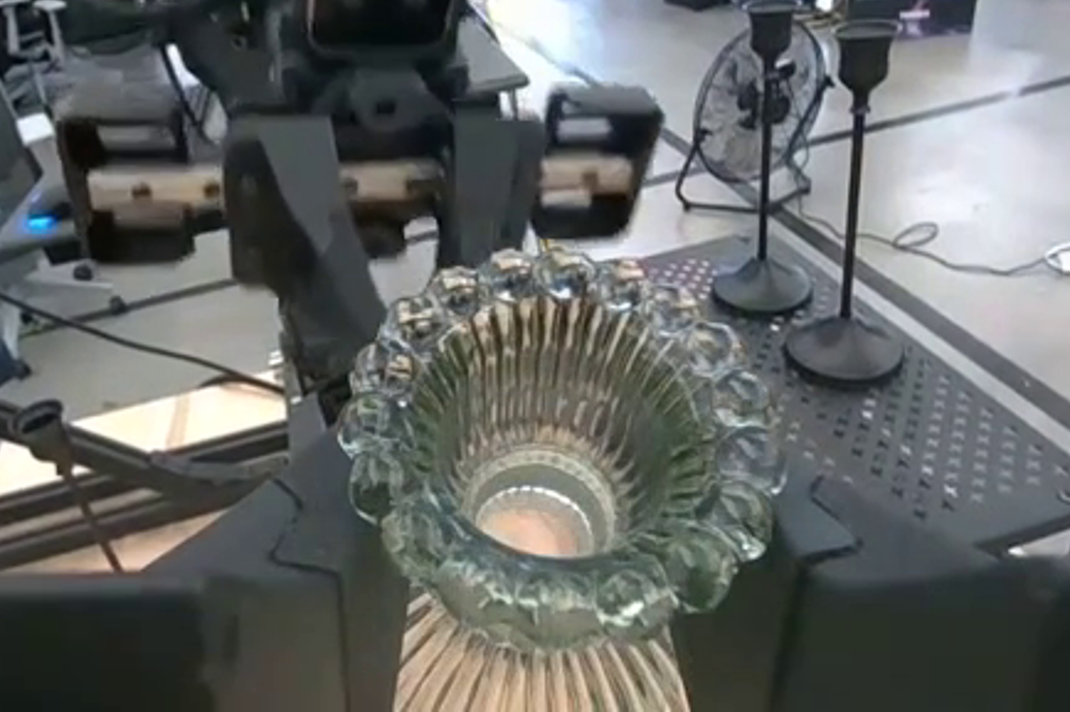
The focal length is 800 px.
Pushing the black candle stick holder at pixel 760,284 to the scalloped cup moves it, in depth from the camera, closer
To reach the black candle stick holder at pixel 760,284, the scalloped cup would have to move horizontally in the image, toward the right.
